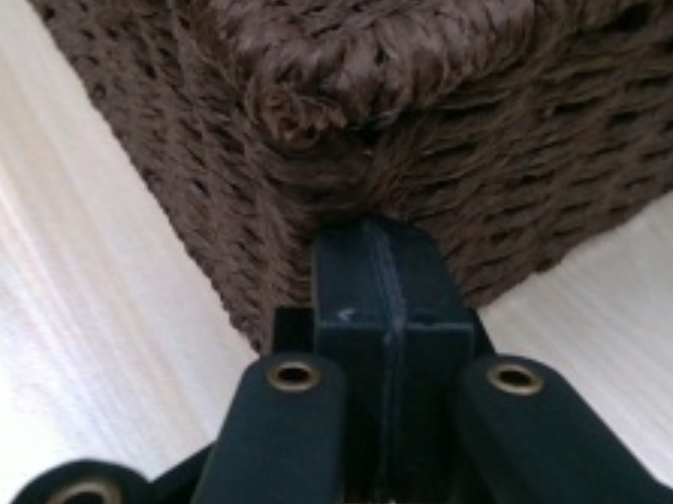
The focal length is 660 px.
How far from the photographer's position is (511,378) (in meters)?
0.073

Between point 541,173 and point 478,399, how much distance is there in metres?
0.098

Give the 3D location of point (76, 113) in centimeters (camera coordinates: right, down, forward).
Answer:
(-9.2, -4.9, 22.5)

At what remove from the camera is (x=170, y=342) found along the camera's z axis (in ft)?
0.601

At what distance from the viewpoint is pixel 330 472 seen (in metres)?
0.058

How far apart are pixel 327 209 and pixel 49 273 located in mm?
128

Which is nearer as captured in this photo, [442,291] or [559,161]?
[442,291]

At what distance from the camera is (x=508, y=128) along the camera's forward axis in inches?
4.62

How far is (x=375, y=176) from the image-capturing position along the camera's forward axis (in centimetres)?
9.4

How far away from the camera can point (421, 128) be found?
9.3 centimetres

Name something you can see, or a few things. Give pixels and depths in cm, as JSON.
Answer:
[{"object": "basket", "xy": [448, 55], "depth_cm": 8.4}]

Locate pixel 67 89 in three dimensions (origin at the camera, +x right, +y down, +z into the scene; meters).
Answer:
(-0.098, -0.060, 0.232)

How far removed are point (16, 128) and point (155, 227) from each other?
2.65 inches

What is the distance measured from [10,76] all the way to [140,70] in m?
0.098

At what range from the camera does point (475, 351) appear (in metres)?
0.080

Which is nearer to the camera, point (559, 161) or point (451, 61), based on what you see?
point (451, 61)

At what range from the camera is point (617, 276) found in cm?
20.5
